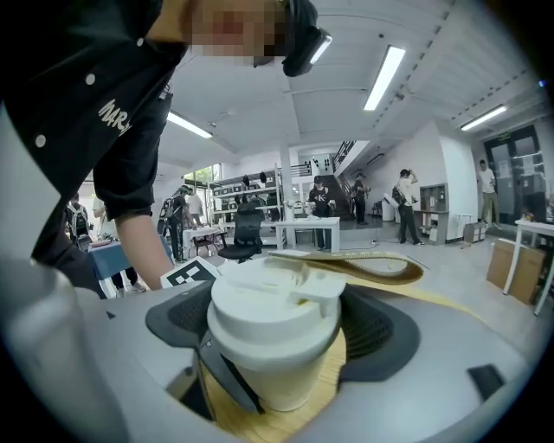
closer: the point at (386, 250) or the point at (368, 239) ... the point at (386, 250)
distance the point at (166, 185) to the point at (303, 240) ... 6.0 meters
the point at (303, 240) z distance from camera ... 3.6 meters
